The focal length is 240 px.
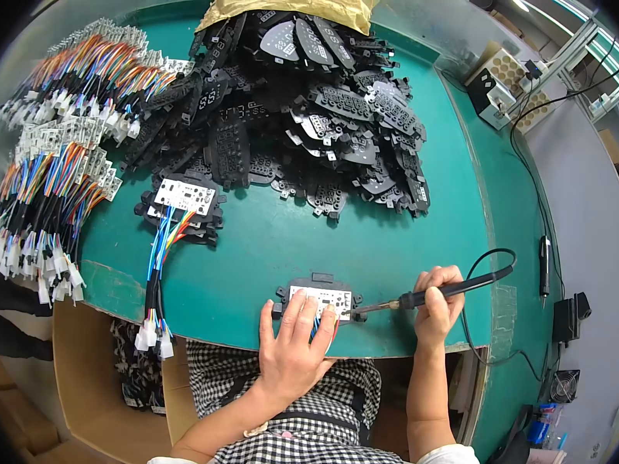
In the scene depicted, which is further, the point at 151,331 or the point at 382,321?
the point at 382,321

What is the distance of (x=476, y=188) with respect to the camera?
18.04 inches

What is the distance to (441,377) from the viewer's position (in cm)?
26.2

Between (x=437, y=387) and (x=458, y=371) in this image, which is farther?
(x=458, y=371)

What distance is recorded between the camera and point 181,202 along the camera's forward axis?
27.5cm

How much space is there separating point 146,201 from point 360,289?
32.2 cm

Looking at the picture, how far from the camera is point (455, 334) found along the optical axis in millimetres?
329

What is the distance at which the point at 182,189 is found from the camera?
0.912 feet

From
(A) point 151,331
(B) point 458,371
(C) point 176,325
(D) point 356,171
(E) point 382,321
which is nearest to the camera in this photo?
(A) point 151,331

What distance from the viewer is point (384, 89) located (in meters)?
0.353

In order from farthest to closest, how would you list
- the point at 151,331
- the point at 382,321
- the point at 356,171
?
1. the point at 356,171
2. the point at 382,321
3. the point at 151,331

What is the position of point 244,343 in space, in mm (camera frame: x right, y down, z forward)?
(-81, 137, 263)

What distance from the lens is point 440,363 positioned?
0.261m

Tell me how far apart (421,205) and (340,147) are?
7.21 inches

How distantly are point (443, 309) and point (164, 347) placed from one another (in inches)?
12.94

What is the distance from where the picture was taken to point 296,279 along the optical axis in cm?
30.5

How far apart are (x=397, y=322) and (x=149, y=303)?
0.337m

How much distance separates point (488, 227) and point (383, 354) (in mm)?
385

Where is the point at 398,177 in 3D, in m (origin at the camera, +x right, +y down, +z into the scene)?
(0.147, -0.091, 0.368)

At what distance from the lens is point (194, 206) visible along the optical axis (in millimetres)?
277

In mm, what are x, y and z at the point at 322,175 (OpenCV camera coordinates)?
(20, -88, 363)

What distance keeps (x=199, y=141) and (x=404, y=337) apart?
430mm

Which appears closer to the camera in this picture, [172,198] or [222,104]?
[172,198]
